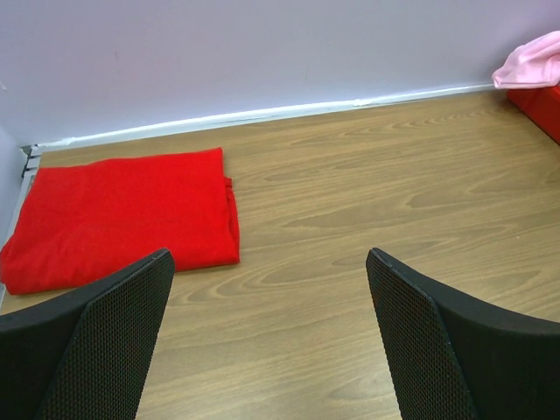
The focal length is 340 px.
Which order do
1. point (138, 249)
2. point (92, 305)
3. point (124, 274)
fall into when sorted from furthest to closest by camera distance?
1. point (138, 249)
2. point (124, 274)
3. point (92, 305)

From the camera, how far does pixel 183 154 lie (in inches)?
21.16

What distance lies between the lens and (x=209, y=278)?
0.43m

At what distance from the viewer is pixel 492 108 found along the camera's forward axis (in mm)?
659

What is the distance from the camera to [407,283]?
0.340 feet

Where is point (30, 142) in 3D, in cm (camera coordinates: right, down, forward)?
(-44.2, -12.6, 59.4)

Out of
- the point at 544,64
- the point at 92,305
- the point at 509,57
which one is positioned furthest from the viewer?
the point at 509,57

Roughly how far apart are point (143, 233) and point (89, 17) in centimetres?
31.1

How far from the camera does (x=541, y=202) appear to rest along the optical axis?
0.52 m

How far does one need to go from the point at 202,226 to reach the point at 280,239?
0.11 meters

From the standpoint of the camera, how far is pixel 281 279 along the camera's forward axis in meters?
0.43

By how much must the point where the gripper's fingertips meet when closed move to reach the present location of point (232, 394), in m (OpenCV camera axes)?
(-0.046, 0.169, 0.205)

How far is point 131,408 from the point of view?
0.360 ft

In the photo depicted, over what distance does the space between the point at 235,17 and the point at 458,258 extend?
0.47 metres

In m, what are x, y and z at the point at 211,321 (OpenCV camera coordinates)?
(-0.083, 0.126, 0.401)

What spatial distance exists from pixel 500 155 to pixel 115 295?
0.65m

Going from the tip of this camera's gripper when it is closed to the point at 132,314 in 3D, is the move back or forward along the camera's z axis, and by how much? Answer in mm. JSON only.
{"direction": "back", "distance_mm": 39}

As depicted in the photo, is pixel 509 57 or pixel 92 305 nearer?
pixel 92 305

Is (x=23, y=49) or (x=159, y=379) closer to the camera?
(x=159, y=379)

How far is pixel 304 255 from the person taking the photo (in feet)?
1.50

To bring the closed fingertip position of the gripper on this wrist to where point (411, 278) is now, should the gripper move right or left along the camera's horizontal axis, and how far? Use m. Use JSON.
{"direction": "right", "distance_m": 0.046}

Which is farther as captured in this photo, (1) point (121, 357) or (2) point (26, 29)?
(2) point (26, 29)

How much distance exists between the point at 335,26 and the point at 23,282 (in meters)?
0.57

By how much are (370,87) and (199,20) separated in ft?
1.10

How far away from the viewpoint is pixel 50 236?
42.8 cm

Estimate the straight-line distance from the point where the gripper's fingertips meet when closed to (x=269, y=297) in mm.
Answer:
282

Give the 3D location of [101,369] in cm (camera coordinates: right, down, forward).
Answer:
(-4.9, 4.2, 9.2)
